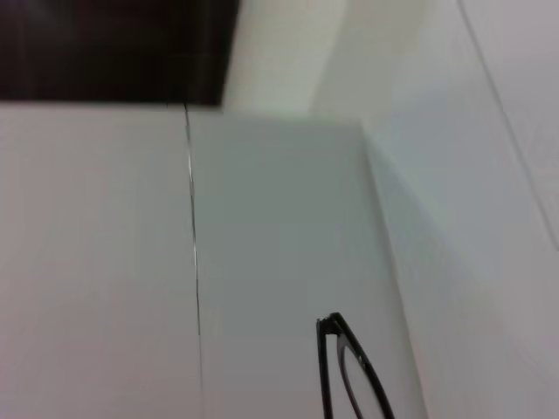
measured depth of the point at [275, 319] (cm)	76
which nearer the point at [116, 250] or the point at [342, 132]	point at [116, 250]
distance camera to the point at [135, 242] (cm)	75
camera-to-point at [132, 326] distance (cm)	71
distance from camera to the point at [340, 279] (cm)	80
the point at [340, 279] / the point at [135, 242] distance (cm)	30
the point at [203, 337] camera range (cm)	72
